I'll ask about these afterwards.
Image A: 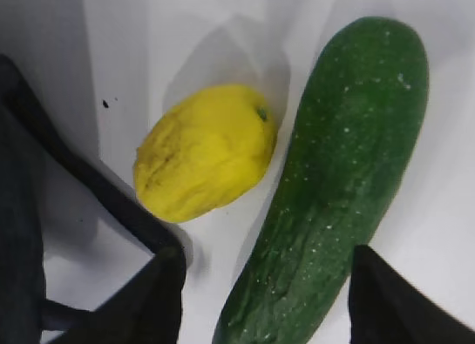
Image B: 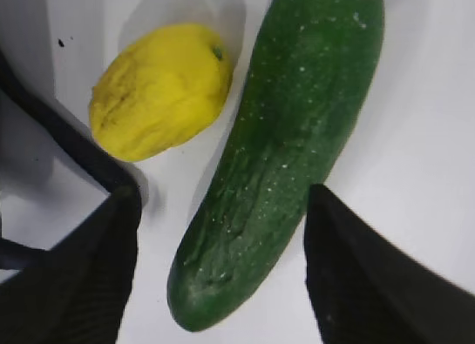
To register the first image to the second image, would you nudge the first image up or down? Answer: up
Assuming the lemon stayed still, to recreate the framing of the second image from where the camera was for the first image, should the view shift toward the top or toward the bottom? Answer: toward the bottom
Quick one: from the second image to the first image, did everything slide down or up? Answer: down
